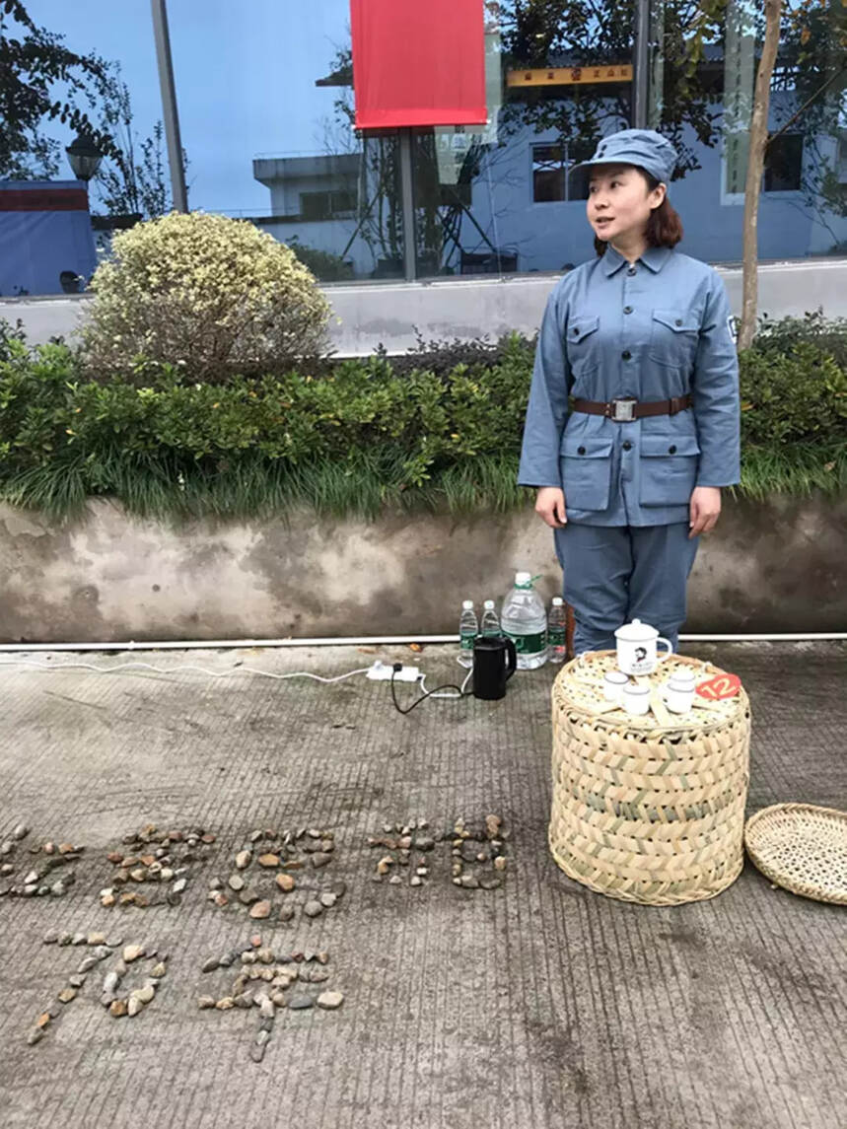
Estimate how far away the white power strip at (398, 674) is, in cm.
367.4
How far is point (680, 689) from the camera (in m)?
2.209
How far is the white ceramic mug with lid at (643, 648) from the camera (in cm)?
231.2
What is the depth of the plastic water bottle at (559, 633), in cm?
379.3
